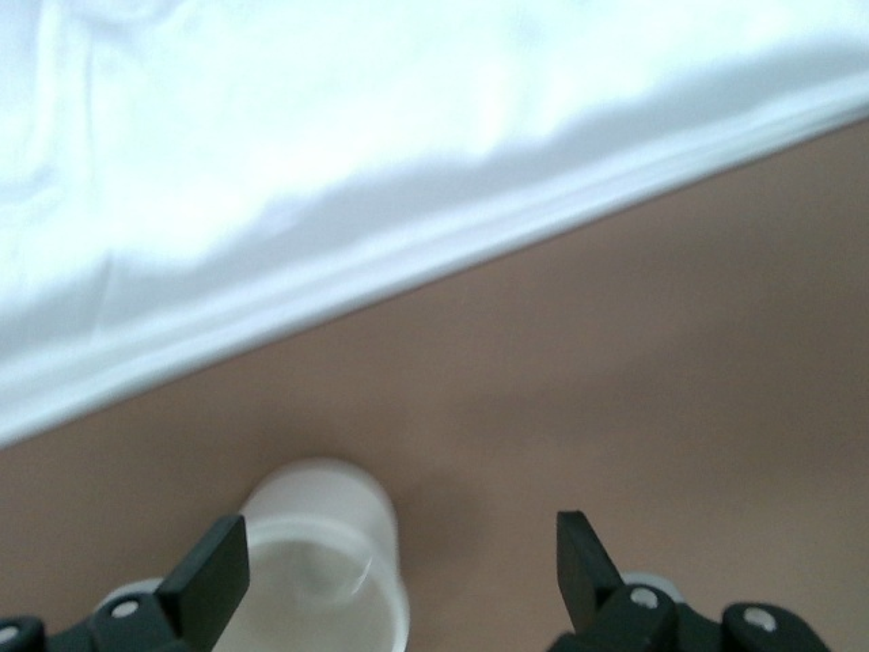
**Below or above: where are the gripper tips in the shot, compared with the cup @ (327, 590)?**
above

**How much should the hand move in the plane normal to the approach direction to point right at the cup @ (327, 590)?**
4.0 centimeters to the left, 7.2 centimeters down

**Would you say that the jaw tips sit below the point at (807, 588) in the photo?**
no

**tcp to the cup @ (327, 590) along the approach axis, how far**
7.4 centimeters

